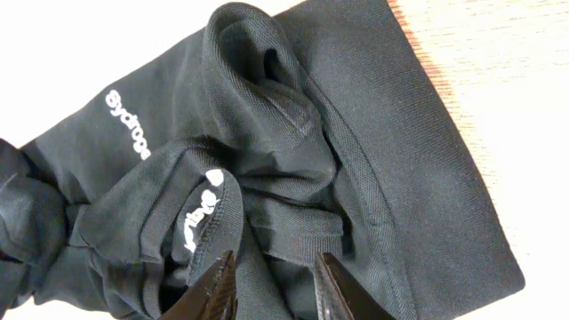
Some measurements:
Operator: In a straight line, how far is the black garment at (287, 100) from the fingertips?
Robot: about 2.6 in
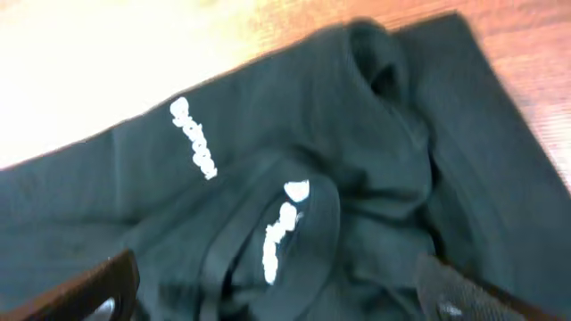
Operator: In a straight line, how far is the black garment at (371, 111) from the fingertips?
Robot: about 4.4 in
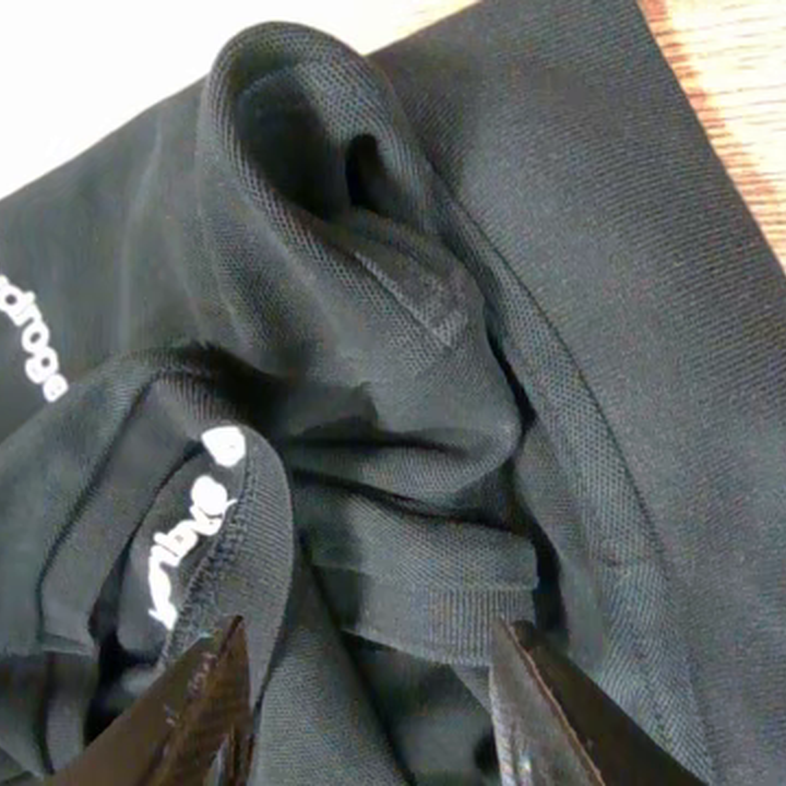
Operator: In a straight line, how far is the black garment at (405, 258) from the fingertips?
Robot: about 2.7 in
